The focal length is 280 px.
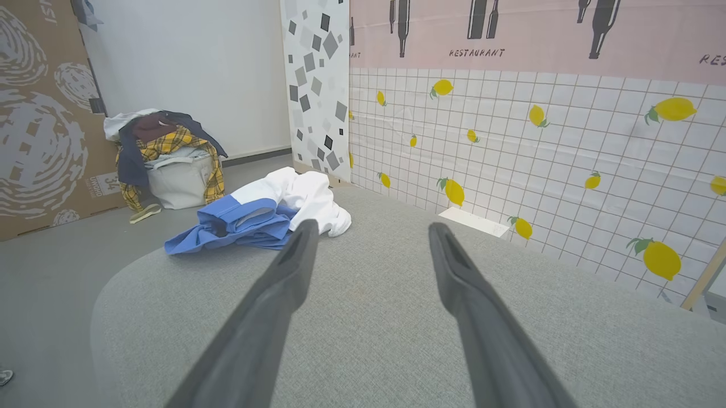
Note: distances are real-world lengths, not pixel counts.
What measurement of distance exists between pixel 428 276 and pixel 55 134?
5.324 ft

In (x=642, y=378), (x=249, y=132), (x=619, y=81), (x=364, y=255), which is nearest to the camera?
(x=642, y=378)

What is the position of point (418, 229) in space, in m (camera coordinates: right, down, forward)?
(0.092, 0.044, 0.476)

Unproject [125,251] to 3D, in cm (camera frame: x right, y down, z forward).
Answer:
(-92.5, 18.5, 105.5)

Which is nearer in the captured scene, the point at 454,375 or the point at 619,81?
the point at 454,375

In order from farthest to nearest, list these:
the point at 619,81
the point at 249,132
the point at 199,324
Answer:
1. the point at 249,132
2. the point at 619,81
3. the point at 199,324

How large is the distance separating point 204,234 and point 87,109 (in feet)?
4.23

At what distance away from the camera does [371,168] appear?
1310 millimetres

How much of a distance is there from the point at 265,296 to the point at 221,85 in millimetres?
1973

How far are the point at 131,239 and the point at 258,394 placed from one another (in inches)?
56.31

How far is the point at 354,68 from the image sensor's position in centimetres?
119.8

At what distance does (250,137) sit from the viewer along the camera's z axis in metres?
1.94

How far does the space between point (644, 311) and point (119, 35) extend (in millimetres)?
2051

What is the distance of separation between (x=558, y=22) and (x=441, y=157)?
1.633 feet

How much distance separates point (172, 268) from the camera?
403mm

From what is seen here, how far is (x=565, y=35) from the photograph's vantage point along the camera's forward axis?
0.69 meters

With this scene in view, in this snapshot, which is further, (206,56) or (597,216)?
(206,56)

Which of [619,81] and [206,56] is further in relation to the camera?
[206,56]

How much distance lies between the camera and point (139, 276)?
0.40m

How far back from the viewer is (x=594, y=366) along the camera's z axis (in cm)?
25.1

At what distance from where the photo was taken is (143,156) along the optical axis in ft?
3.93

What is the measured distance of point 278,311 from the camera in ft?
0.26

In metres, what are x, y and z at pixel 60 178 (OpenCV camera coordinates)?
(-1.352, -0.115, 1.185)
